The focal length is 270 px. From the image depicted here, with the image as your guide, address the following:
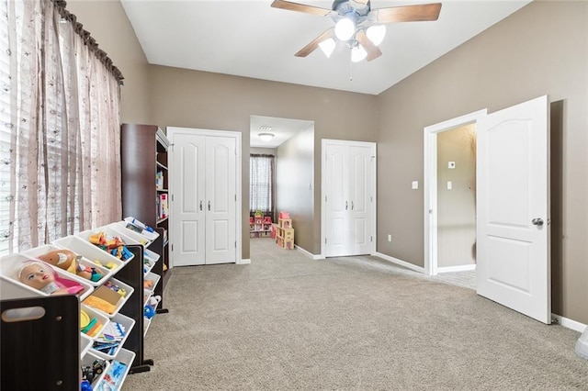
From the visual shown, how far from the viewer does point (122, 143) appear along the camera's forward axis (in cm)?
266

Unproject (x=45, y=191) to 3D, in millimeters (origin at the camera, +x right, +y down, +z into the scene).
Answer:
(-1235, -21, 1362)

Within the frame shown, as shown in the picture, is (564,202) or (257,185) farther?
(257,185)

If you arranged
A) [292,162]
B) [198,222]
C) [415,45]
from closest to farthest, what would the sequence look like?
1. [415,45]
2. [198,222]
3. [292,162]

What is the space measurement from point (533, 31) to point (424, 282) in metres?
2.88

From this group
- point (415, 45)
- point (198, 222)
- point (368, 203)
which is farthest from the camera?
point (368, 203)

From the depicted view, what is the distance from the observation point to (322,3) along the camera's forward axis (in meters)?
2.66

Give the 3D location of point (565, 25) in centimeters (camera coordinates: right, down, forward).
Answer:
(234, -147, 236)

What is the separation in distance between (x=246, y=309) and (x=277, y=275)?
1141 millimetres

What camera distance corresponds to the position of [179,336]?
7.00 ft

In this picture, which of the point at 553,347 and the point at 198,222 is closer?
the point at 553,347

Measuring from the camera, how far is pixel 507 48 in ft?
9.28

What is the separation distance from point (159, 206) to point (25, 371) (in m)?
2.46

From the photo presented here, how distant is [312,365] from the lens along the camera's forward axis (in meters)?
1.78

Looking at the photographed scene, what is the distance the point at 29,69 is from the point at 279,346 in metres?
2.16

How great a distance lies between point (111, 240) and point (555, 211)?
11.7ft

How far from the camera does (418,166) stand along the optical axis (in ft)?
13.3

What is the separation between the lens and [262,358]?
1866 millimetres

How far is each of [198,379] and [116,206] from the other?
161 centimetres

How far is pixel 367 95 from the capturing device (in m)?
5.07

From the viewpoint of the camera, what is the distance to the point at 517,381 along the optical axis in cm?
164

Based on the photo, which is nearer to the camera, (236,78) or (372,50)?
(372,50)

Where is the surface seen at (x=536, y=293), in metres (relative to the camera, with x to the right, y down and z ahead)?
(2.15, 0.87, 2.44)
